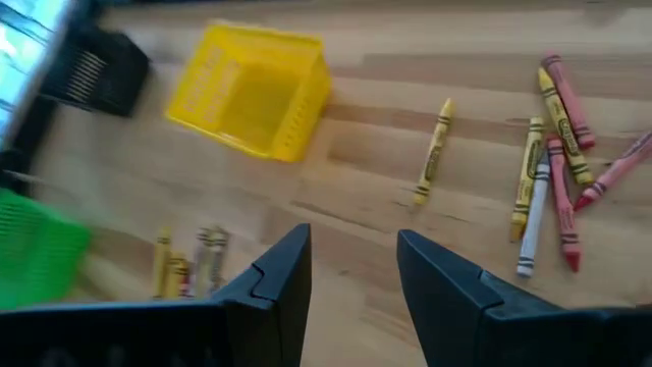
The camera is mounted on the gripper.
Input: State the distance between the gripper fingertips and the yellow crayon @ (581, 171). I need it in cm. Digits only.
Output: 19.4
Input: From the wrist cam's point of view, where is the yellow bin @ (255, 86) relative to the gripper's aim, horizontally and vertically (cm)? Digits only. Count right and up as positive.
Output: -9.6, 2.8
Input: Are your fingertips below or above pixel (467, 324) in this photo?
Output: above
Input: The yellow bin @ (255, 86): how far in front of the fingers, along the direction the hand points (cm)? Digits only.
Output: 28.5
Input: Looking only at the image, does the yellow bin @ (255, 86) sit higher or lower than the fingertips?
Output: higher
